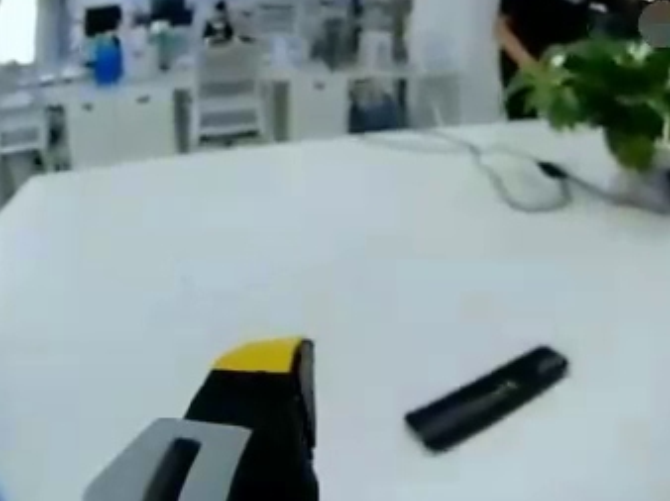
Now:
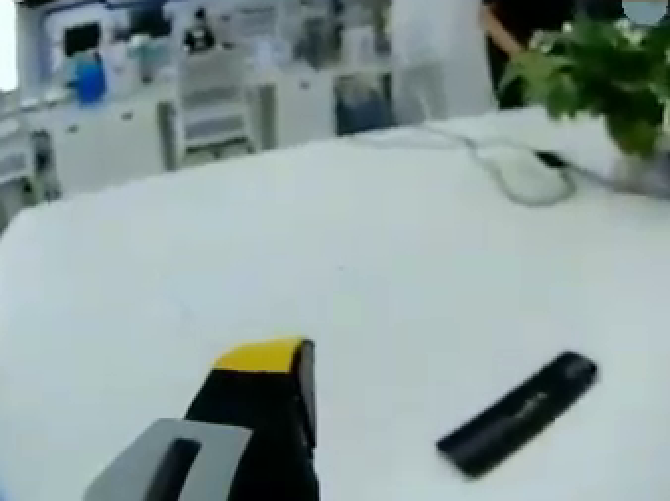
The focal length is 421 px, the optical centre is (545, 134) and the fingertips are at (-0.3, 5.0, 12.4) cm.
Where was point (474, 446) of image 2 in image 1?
[442, 424]
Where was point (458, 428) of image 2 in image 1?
[427, 405]
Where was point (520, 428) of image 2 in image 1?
[487, 411]
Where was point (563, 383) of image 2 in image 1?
[535, 376]
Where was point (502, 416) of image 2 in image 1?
[471, 399]
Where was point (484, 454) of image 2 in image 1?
[451, 431]
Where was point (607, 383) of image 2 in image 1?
[579, 378]
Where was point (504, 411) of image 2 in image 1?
[473, 395]
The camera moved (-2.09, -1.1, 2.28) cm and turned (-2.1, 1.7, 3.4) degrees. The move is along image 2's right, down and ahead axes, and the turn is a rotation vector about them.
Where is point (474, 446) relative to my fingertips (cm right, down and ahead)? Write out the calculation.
Match in image 1: (442, 424)
Lens distortion: too large to triangulate
Depth by eye ~ 23.3 cm
Right of the camera ~ -4.9 cm
Down from the camera ~ 21.9 cm
Offset = (right, down, depth) - fingertips = (-4.9, 21.9, 23.3) - (-0.3, 5.0, 12.4) = (-4.6, 16.9, 10.9) cm
Between the fingers? no
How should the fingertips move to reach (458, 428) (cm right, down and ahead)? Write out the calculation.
Match in image 1: (427, 405)
Lens distortion: too large to triangulate
Depth by eye ~ 24.7 cm
Right of the camera ~ -6.3 cm
Down from the camera ~ 21.4 cm
Offset = (right, down, depth) - fingertips = (-6.3, 21.4, 24.7) - (-0.3, 5.0, 12.4) = (-6.0, 16.4, 12.3) cm
Between the fingers? no
